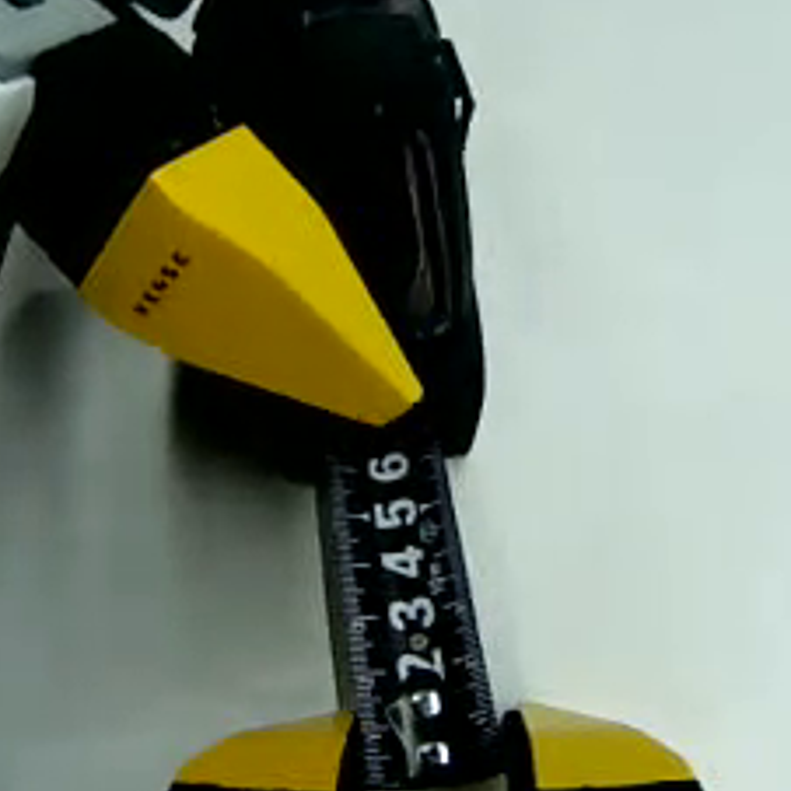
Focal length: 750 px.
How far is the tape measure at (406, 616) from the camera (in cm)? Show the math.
Actual size ≈ 2.4 cm
Edge pixels: (335, 632), (472, 603)
Apparent size = √((472 − 335)² + (632 − 603)²) = 140 px
Distance from the camera = focal length × actual size ÷ apparent size = 750 × 2.4 ÷ 140 = 12.9 cm
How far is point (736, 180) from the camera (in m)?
0.194
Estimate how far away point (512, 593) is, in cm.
13.8
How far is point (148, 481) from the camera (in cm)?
15.8
